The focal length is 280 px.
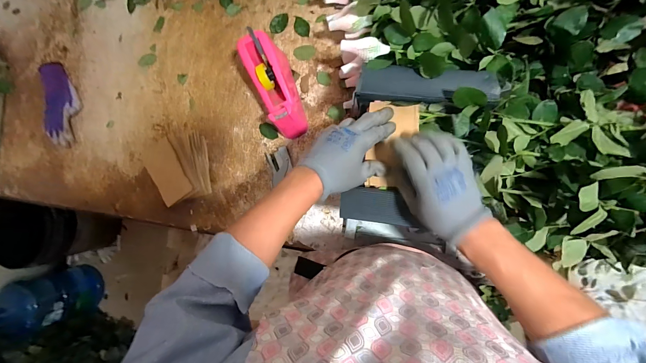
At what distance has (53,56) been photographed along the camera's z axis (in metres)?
0.76

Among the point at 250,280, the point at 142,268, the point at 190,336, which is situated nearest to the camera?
the point at 190,336

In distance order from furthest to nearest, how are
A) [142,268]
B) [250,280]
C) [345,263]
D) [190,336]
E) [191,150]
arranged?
1. [142,268]
2. [191,150]
3. [345,263]
4. [250,280]
5. [190,336]

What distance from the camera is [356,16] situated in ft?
1.73

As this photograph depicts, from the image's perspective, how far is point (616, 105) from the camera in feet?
1.71

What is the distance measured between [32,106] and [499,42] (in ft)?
3.61

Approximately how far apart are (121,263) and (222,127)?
4.546 feet

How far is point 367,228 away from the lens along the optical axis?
0.60m

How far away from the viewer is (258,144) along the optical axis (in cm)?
65.6

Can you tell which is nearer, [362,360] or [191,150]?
[362,360]

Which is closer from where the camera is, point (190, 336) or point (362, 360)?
point (362, 360)

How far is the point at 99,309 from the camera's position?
1.49 metres

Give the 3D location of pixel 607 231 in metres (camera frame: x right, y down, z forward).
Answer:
(0.391, 0.069, 0.389)

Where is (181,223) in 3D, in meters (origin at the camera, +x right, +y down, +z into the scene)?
(-0.335, 0.099, 0.667)

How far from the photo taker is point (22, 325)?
115.0 cm

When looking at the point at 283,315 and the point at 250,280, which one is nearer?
the point at 283,315

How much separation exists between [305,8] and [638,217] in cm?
70.5

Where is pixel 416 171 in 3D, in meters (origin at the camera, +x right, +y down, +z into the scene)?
(0.119, -0.013, 0.360)

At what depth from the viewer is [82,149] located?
72.2 centimetres

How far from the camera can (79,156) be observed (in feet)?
2.35

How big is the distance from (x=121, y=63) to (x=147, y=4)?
0.16 metres

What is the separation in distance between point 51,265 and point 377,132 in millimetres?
1628

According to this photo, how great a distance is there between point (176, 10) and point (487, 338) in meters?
0.89
